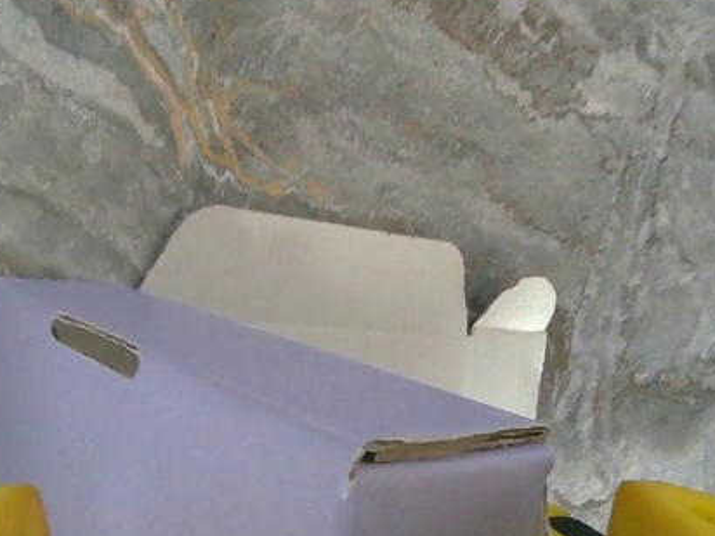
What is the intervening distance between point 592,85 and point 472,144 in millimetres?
77

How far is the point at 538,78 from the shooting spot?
0.293 meters

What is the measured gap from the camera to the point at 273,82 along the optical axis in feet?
0.740

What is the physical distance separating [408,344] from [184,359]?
156mm

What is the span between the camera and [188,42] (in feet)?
0.684

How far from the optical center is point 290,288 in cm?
23.5

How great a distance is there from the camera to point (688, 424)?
0.374 metres

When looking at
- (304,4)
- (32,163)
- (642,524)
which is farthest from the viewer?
(304,4)

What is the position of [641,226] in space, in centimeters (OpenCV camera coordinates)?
(13.7, -2.0, 33.8)

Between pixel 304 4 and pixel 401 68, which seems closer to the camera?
pixel 304 4

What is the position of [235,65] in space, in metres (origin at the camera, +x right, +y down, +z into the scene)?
(-0.040, -0.066, 0.218)

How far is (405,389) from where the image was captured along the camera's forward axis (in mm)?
119

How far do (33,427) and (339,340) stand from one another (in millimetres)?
120

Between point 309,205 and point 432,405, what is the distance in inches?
5.50

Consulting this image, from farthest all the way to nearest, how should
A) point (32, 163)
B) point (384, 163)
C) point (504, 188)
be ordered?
point (504, 188)
point (384, 163)
point (32, 163)

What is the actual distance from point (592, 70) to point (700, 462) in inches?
8.81

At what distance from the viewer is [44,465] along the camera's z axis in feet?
0.469

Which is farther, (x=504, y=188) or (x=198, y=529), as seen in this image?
(x=504, y=188)

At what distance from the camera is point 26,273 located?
7.40 inches

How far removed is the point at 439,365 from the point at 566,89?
5.26 inches

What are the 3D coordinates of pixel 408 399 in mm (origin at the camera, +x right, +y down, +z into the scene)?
(8, 21, 110)

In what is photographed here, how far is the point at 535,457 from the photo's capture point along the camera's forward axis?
100mm

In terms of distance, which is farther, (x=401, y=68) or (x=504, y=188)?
(x=504, y=188)
